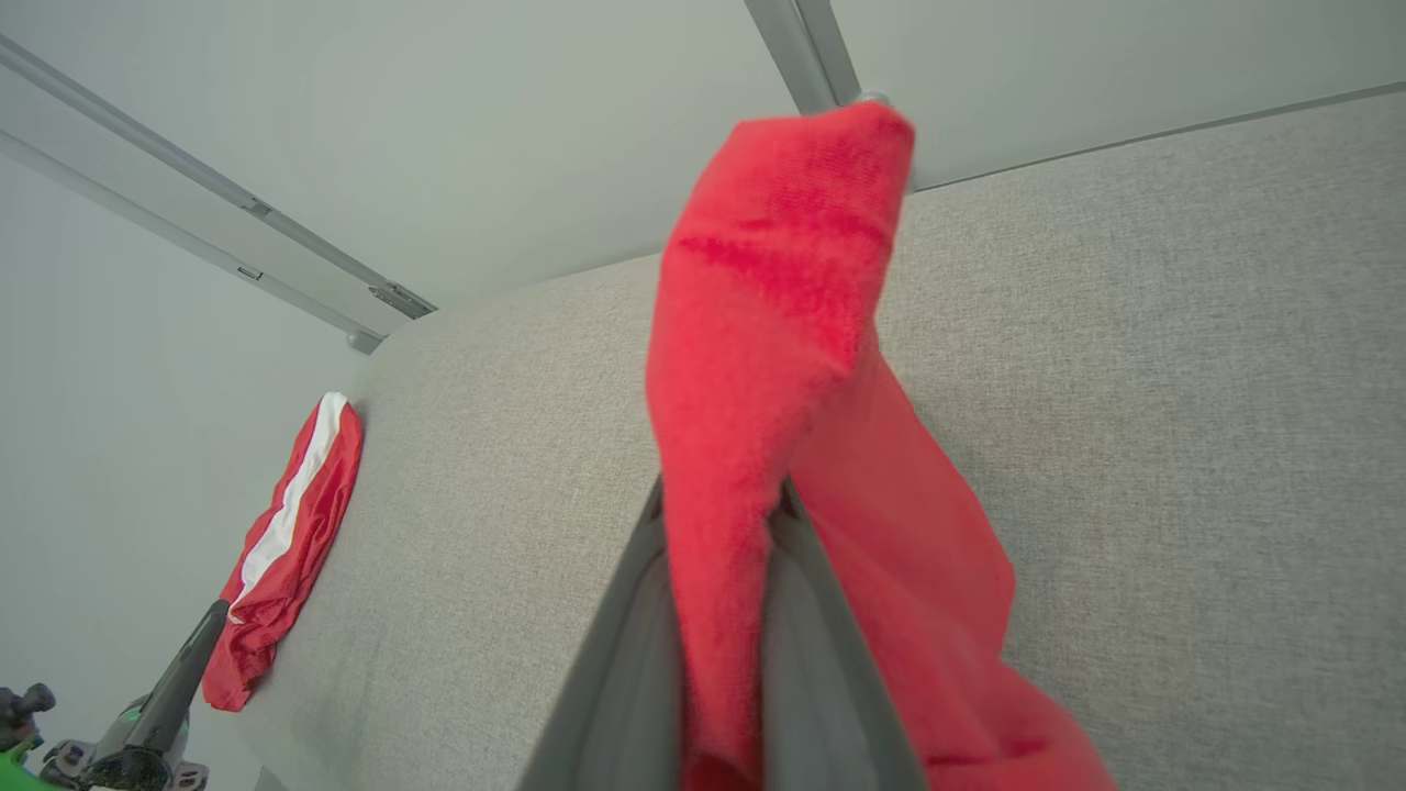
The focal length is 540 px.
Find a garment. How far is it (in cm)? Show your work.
Pixel: (290, 536)
Edges: (213, 707), (349, 406)
Size in pixels = √((349 - 213)² + (707 - 406)²) = 330 px
Actual size ≈ 32.1 cm
Depth = focal length × actual size / size in pixels = 540 × 32.1 / 330 = 52.5 cm
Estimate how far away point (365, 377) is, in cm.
66.2
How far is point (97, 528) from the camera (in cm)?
74.4
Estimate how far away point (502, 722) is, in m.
0.322
